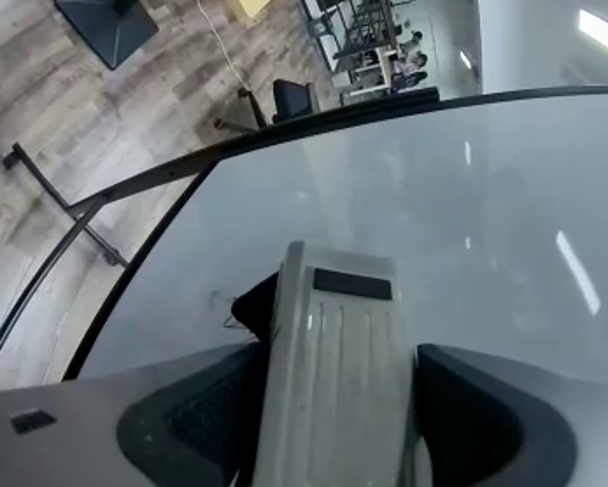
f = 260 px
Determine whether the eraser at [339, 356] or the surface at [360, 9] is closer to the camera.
It looks like the eraser at [339, 356] is nearer.
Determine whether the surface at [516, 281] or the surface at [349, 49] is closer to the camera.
It looks like the surface at [516, 281] is nearer.
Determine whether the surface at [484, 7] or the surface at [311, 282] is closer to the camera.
It looks like the surface at [311, 282] is nearer.
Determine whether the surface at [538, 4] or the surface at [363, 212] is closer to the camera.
It looks like the surface at [363, 212] is nearer.
